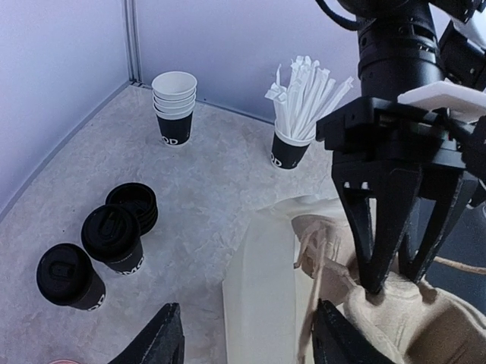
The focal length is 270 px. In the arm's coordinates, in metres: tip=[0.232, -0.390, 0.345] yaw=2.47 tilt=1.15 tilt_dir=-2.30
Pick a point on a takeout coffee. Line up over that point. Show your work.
Takeout coffee: at (112, 239)
Where the gripper would land: (219, 355)
Error right in the image: about -0.151 m
Error up in the image: about 0.130 m
Image right, in the arm's axes = (cos(yaw), sin(yaw)) = (cos(2.47), sin(2.47)) = (-0.783, 0.622)
Image up, in the arm's axes = (-sin(yaw), cos(yaw)) = (-0.622, -0.783)
Move = error right * image right + error up * image up = -0.151 * (-0.783, 0.622) + 0.130 * (-0.622, -0.783) = (0.037, -0.196) m
Goal = tip + move = (0.232, -0.390) + (0.037, -0.196) = (0.269, -0.586) m
Distance to move = sqrt(0.037^2 + (-0.196)^2) = 0.199 m
Lined up already (within 0.02 m)? 0.199 >= 0.02, so no
